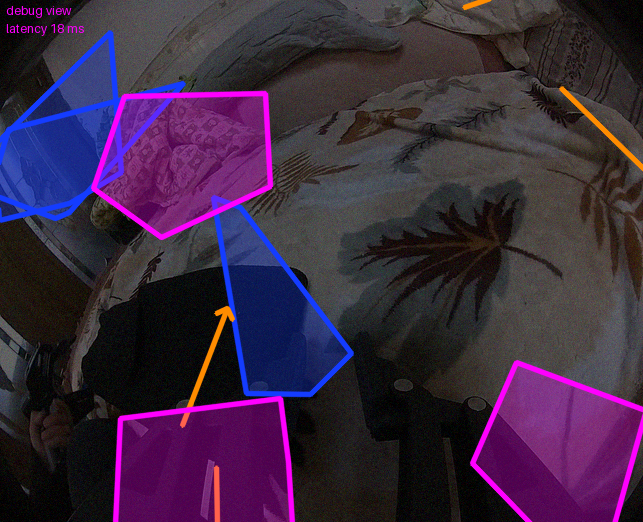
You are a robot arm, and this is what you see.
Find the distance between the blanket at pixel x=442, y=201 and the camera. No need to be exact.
About 16 cm
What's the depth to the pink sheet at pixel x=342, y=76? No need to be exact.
About 44 cm
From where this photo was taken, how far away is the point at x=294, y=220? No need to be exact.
About 23 cm
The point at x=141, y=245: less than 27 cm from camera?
No
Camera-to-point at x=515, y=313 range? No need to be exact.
About 10 cm
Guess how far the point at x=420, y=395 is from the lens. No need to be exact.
About 7 cm
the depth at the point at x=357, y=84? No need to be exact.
About 44 cm
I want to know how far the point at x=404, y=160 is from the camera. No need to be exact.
About 22 cm
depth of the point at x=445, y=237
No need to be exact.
About 14 cm
